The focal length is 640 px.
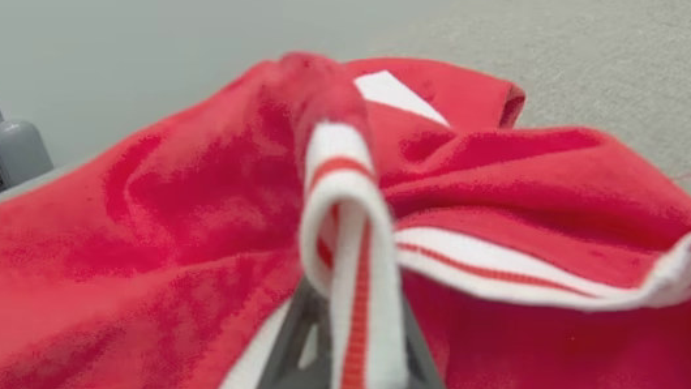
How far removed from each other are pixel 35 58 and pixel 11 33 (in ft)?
0.092

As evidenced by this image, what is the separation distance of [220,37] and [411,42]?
1.135 ft

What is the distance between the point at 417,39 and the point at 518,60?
71 mm

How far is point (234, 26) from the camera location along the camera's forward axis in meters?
0.713

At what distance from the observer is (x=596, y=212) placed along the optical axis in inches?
4.99

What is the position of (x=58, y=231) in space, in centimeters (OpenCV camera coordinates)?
(-5.8, 0.8, 13.1)

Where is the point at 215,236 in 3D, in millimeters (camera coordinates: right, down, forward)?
(-26, 9, 132)

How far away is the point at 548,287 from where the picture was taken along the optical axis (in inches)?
4.40

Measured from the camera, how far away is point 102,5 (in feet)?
2.028

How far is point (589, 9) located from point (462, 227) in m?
0.382

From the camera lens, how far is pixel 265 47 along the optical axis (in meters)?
0.749

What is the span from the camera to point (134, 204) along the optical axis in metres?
0.135

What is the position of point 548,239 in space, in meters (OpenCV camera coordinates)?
(0.039, 0.009, 0.122)

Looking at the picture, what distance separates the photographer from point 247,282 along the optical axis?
0.122 meters

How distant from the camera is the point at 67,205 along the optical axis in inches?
5.28

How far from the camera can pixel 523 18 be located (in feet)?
1.449

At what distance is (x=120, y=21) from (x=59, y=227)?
0.551 meters
